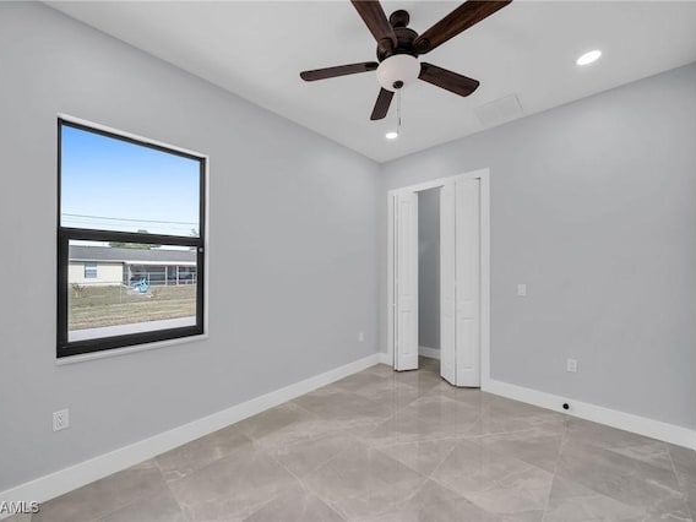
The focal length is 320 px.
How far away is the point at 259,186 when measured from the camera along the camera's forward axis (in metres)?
3.04

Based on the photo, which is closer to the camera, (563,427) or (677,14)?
(677,14)

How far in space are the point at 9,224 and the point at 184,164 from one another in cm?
114

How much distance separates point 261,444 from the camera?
2470 mm

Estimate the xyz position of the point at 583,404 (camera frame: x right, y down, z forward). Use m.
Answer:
(2.07, 1.26, 2.85)

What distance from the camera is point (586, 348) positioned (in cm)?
287

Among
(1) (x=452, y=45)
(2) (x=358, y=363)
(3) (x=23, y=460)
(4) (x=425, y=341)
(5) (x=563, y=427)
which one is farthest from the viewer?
(4) (x=425, y=341)

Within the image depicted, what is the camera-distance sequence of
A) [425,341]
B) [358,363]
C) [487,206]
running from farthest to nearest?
[425,341] > [358,363] > [487,206]

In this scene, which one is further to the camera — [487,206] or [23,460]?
[487,206]

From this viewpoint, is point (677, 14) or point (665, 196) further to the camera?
point (665, 196)

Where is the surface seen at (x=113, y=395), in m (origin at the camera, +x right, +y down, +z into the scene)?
(-1.55, 0.88, 2.14)

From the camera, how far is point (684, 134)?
2438mm

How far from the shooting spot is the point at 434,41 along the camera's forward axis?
1.73 metres

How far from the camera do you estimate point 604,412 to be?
9.00 ft

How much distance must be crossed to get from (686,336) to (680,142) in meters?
1.45

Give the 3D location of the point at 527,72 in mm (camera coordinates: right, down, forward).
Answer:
(1401, -1467, 2538)

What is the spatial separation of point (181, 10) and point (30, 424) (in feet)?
8.34

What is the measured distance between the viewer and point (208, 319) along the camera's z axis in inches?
105

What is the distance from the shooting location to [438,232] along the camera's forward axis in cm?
494

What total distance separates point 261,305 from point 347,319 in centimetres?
132

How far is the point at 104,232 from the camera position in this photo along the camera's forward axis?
7.02 feet

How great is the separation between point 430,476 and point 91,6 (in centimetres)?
353

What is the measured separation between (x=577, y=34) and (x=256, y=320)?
323 centimetres
